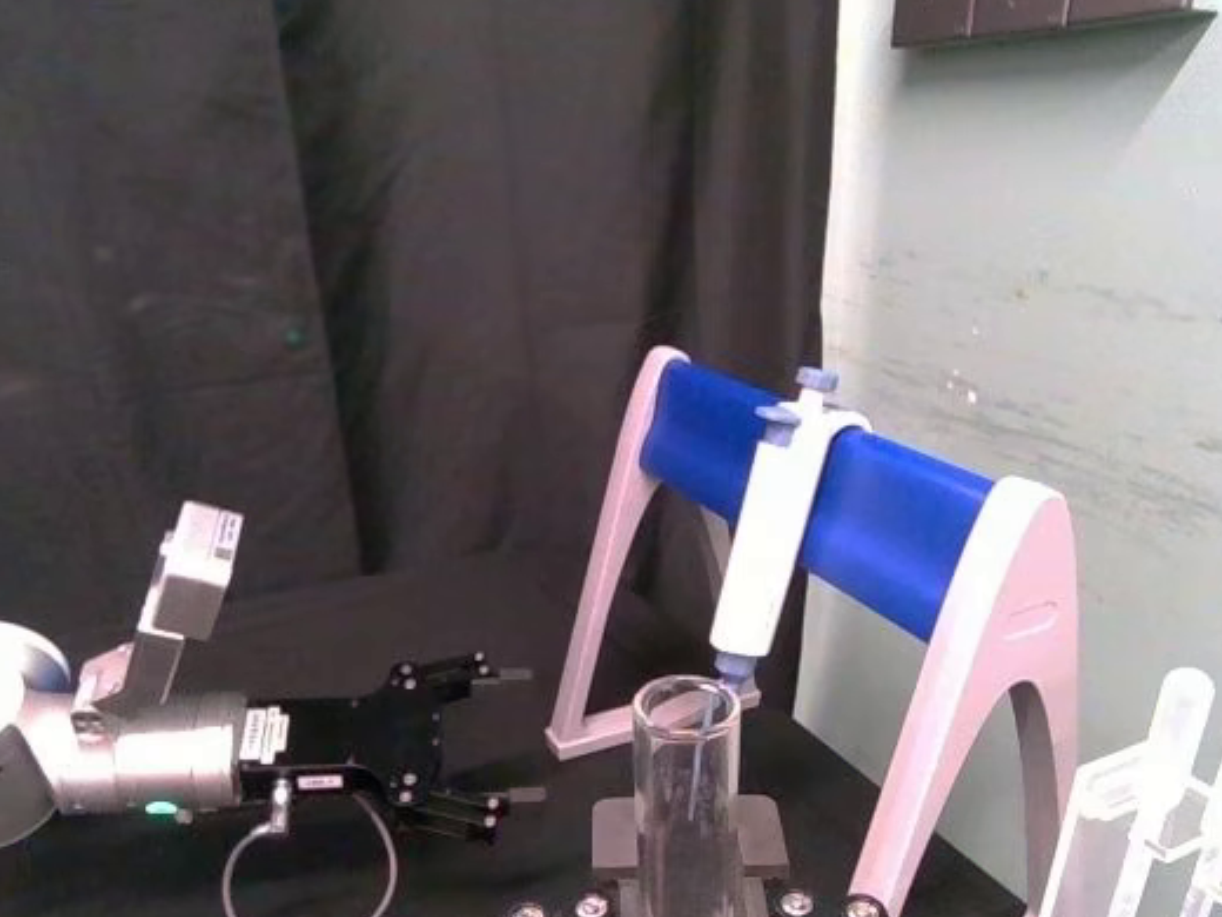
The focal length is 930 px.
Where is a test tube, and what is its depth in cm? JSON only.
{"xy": [687, 755], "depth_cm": 13.9}
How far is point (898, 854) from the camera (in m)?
0.373
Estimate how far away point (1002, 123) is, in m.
0.749
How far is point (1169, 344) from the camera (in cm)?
66.9
